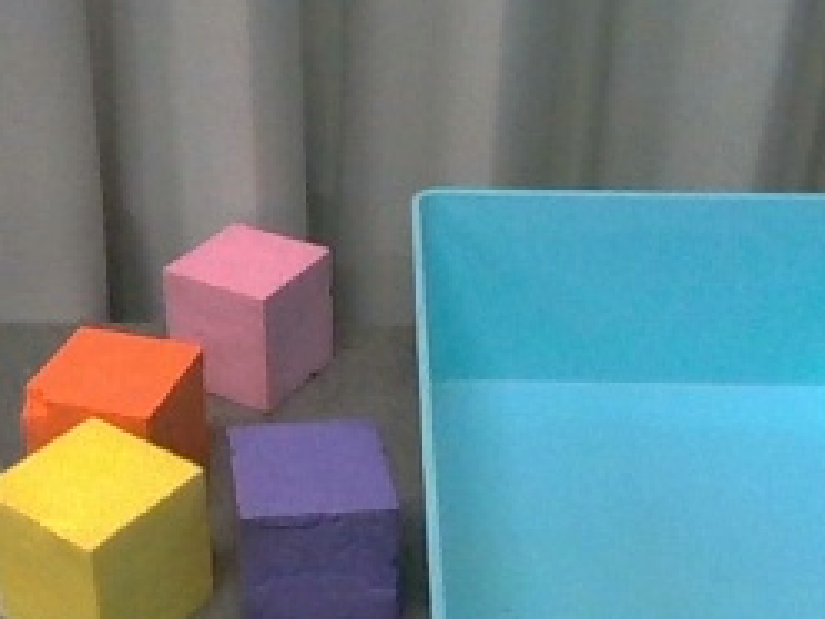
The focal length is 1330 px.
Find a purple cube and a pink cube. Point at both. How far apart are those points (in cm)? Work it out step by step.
Purple cube: at (321, 524), depth ≈ 47.5 cm
Pink cube: at (244, 291), depth ≈ 62.7 cm
Difference across the image ≈ 9.7 cm
Depth difference = 62.7 - 47.5 = 15.2 cm
Total distance = sqrt(difference across the image^2 + depth difference^2) = sqrt(9.7^2 + 15.2^2) = 18.0 cm
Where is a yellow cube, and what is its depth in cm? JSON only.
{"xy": [98, 530], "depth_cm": 46.3}
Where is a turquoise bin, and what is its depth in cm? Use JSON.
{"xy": [763, 454], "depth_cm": 60.5}
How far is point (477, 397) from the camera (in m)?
0.650
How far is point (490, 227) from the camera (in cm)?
62.5
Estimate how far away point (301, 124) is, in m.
0.688
